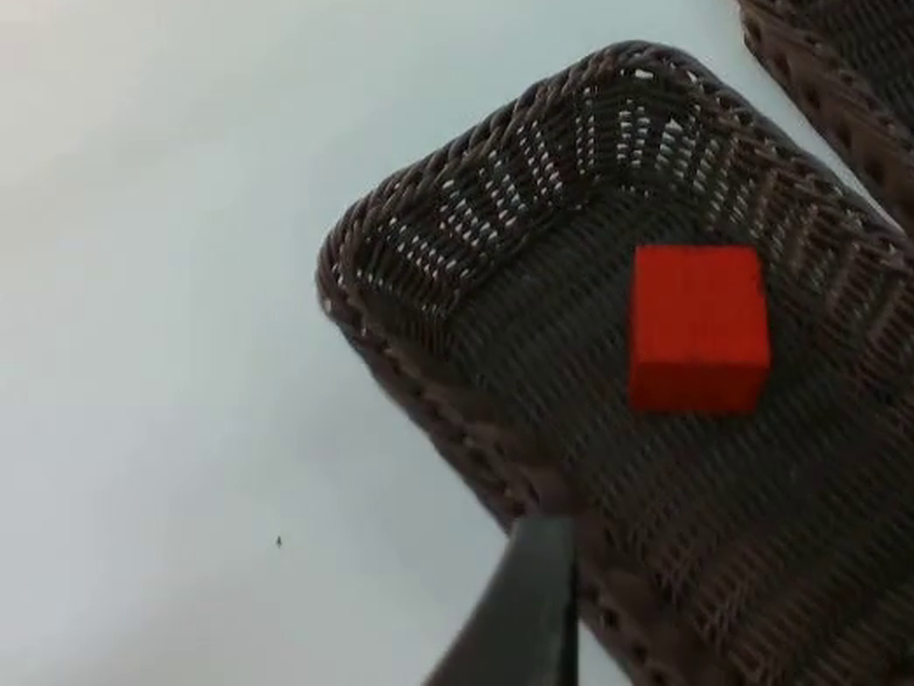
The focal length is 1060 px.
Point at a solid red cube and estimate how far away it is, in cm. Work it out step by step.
Position in the image: (697, 301)
Opposite edges: (698, 410), (702, 247)
Size in pixels = √((702 − 698)² + (410 − 247)²) = 163 px
Real size ≈ 6.5 cm
Depth = focal length × real size / size in pixels = 1060 × 6.5 / 163 = 42.3 cm
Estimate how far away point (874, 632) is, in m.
0.391
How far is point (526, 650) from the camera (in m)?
0.083
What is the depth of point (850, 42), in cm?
53.0
